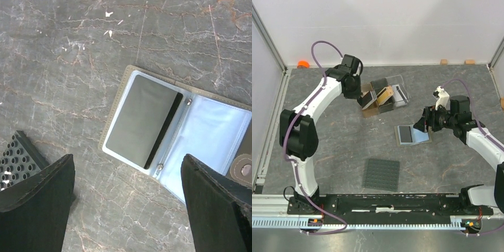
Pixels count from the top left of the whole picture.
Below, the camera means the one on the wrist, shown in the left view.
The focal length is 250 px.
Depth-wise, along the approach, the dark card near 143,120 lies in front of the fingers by 8.7 cm.
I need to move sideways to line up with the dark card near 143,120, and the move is 1.5 cm right.
